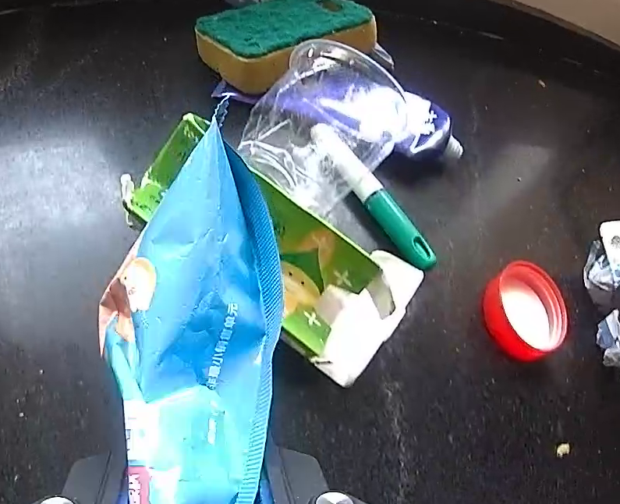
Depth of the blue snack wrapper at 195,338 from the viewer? About 9.7cm from the camera.
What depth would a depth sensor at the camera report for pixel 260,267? 11.2cm, roughly.
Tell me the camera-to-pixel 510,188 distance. Roughly 30.5cm from the viewpoint.
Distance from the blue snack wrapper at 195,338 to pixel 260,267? Just about 2.4cm.
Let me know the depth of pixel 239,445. About 8.9cm.
